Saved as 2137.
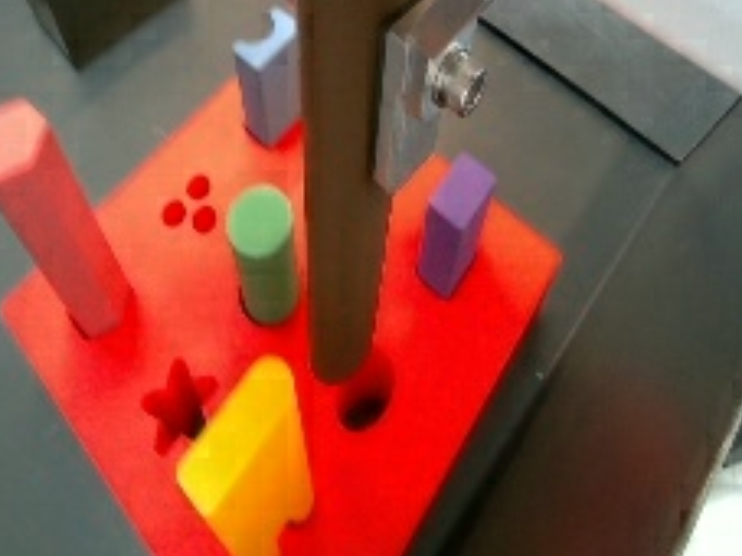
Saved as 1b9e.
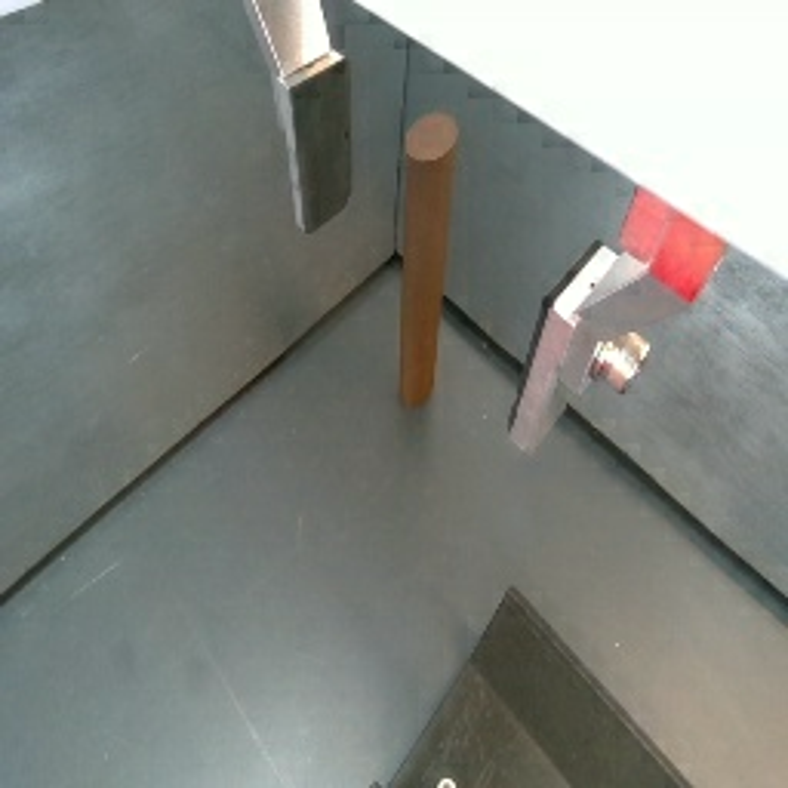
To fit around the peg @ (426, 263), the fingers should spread 0.024 metres.
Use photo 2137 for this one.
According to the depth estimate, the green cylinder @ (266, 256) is 0.239 metres from the camera.
